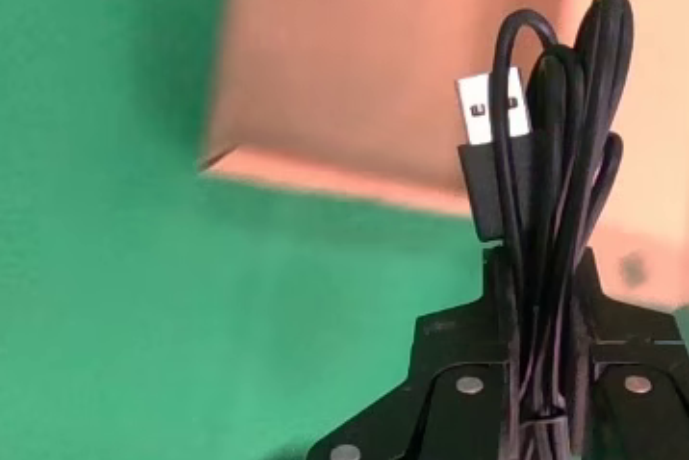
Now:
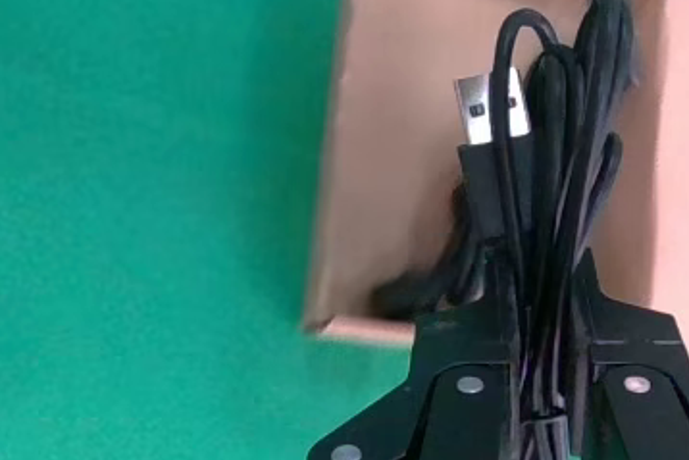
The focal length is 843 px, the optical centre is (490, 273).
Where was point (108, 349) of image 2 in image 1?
[1, 192]
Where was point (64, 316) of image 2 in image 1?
out of view
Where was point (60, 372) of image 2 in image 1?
out of view
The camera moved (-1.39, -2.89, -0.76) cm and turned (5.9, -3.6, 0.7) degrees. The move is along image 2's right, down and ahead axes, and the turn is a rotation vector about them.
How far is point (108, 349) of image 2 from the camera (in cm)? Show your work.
Match in image 1: (1, 192)
Lens distortion: small
Corrected for the turn = (1, 192) rotated by (-5.9, 3.6, -0.7) degrees = (71, 286)
Parallax in y = 286 - 349 = -63 px
Pixels from centre = 286 - 273 = 13 px
Depth = (focal length · move down - pixels from centre · move ahead) / parallax = (843 · (-2.89) - 13 · (-0.76)) / (-63) = (-2436.27 - (-9.88)) / (-63) = -2426.39 / (-63) = 38.5 cm
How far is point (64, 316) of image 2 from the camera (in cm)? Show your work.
Match in image 1: out of view, so can't triangulate
Depth ≈ 37.3 cm
